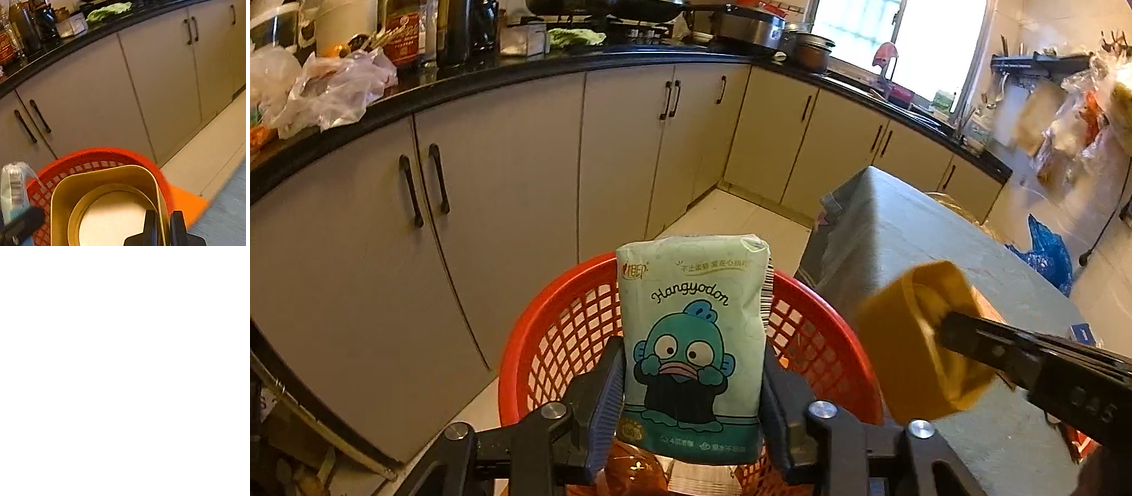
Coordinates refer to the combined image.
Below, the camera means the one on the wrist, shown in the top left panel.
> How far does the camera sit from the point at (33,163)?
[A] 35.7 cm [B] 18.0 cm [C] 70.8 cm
[C] 70.8 cm
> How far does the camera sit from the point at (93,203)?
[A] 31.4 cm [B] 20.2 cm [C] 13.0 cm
[C] 13.0 cm
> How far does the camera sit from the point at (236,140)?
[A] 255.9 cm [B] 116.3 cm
[B] 116.3 cm
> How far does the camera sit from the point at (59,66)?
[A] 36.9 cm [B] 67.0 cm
[B] 67.0 cm
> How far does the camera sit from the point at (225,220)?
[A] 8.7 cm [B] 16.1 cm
[B] 16.1 cm
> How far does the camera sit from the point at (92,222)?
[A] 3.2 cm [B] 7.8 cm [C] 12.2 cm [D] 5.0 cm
[C] 12.2 cm
